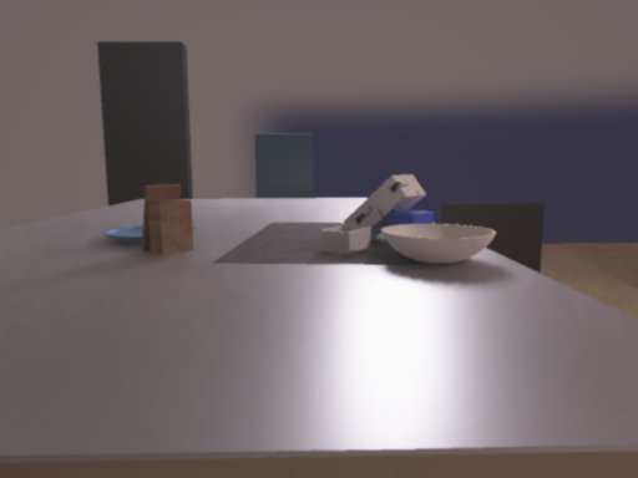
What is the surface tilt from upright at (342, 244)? 0 degrees.
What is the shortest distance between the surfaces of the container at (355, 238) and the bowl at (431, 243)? 1.8 inches.
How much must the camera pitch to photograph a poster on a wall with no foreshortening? 9 degrees.
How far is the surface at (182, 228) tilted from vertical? 0 degrees.
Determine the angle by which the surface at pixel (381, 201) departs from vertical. 0 degrees.
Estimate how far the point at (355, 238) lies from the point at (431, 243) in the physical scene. 5.9 inches.
